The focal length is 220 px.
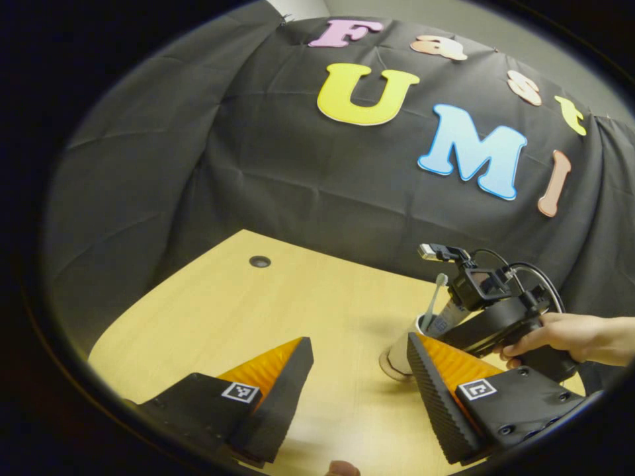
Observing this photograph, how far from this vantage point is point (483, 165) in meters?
0.559

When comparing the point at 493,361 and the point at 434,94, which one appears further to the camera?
the point at 434,94

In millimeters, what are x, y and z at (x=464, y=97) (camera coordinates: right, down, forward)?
(516, -640, 489)

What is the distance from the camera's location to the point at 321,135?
0.691 meters

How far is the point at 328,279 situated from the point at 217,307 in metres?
0.314

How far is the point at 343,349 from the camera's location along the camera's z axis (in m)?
0.360

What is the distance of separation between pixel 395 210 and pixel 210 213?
812 mm

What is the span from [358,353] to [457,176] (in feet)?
2.339

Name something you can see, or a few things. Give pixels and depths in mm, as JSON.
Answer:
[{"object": "coaster", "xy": [387, 365], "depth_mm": 318}]

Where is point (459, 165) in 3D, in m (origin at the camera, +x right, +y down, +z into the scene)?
(0.489, -0.307, 0.590)

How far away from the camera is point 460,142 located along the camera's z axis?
56.1 centimetres

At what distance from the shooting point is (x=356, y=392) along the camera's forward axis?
0.265 meters

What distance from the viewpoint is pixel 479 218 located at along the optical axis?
0.630 m

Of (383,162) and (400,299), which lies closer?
(400,299)

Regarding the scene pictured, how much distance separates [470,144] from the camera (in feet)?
1.805

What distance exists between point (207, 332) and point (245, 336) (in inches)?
3.16

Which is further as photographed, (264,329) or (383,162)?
(383,162)

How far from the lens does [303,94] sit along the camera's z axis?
654 mm
